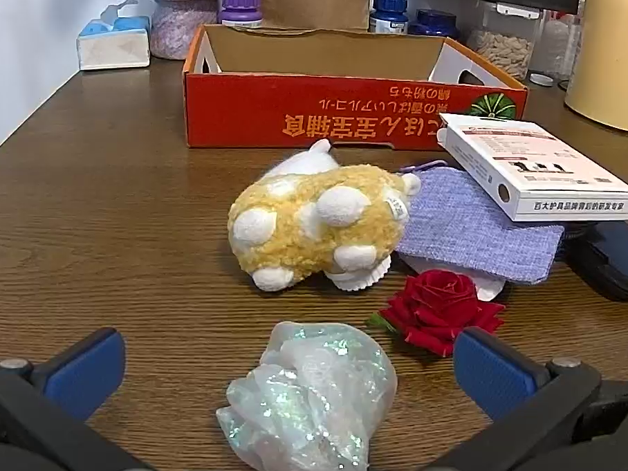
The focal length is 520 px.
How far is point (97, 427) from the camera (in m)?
0.203
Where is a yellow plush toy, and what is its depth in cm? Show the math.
Position in the image: (311, 216)
Edges: (240, 194), (391, 252)
Span in the image = √((391 - 240)² + (252 - 194)²) = 162 px
Actual span ≈ 8.5 cm
Distance from the camera = focal length × actual span / span in the image = 520 × 8.5 / 162 = 27.3 cm
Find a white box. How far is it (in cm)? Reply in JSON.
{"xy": [530, 172], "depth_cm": 29.4}
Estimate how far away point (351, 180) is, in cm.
25.0
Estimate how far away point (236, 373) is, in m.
0.240
